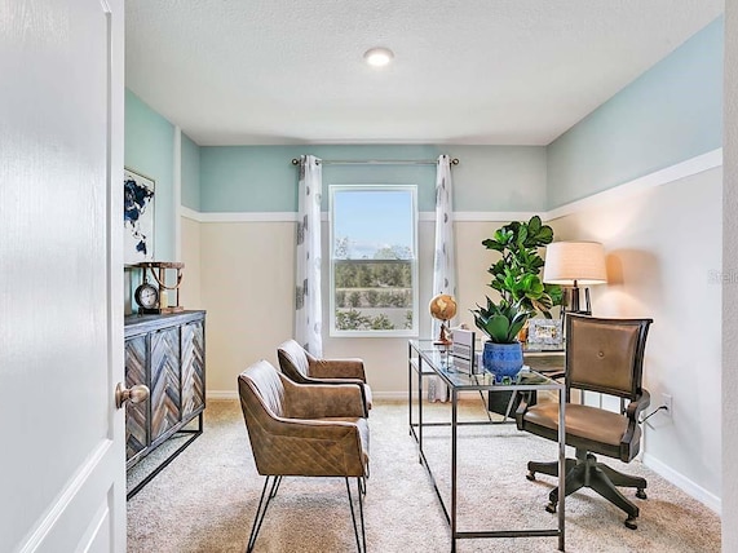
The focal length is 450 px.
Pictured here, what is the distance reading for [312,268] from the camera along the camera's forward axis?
14.2 feet

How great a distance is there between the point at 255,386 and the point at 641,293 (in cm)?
258

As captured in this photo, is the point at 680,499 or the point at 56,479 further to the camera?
the point at 680,499

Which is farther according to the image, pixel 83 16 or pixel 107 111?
pixel 107 111

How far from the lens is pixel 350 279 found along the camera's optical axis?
14.9ft

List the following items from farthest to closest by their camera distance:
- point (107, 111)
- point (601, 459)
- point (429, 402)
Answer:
1. point (429, 402)
2. point (601, 459)
3. point (107, 111)

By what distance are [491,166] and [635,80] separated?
5.30 feet

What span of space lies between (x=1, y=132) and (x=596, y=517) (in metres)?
2.77

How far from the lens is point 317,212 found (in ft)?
14.4

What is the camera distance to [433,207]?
4.52 m

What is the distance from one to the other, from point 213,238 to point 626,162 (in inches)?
144

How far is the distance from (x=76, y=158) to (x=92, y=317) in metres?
0.30

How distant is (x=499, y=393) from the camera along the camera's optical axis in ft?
12.8

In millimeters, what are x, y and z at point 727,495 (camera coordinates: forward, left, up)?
(800, -640, -392)

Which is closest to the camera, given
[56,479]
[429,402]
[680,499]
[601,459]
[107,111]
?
[56,479]

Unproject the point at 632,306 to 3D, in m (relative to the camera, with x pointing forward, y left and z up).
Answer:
(3.09, -1.82, -0.21)

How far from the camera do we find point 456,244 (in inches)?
177

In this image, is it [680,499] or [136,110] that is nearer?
[680,499]

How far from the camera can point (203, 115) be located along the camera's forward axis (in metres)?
3.65

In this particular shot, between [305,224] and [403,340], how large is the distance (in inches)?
59.8

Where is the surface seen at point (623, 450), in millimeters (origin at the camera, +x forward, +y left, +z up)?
(2152, -1225, -837)

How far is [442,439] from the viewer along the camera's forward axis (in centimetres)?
334

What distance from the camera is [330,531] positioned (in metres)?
2.17
